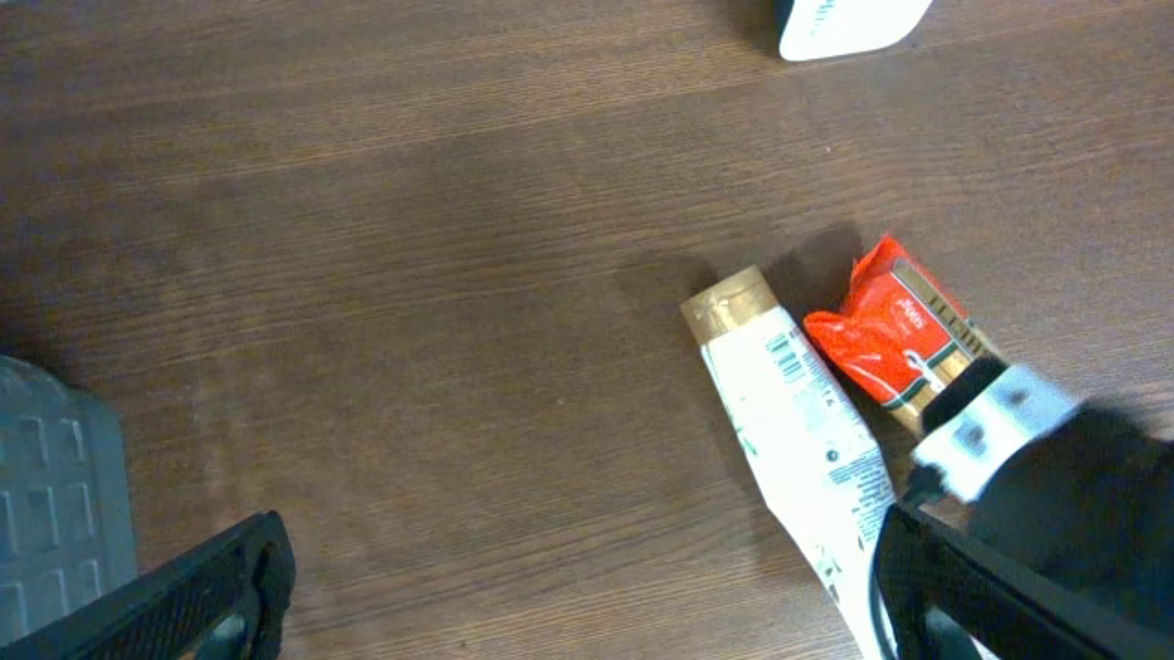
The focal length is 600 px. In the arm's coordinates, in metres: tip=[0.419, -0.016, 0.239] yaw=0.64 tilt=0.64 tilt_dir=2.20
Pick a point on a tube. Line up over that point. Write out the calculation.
Tube: pixel (809, 446)
Going straight down, the gripper lands at: (581, 472)
Error right in the image ≈ 0.117 m
Error up in the image ≈ 0.016 m
Image right, in the arm's axes = (cos(yaw), sin(yaw)) = (cos(0.64), sin(0.64)) = (0.802, 0.597)
Image up, in the arm's axes = (-sin(yaw), cos(yaw)) = (-0.597, 0.802)
Move = error right * image right + error up * image up = 0.117 * (0.802, 0.597) + 0.016 * (-0.597, 0.802) = (0.084, 0.083) m
Target = tip + move = (0.419, -0.016) + (0.084, 0.083) = (0.503, 0.067) m
Length of the move = sqrt(0.084^2 + 0.083^2) = 0.118 m
Already lined up (within 0.02 m)? 0.118 >= 0.02, so no
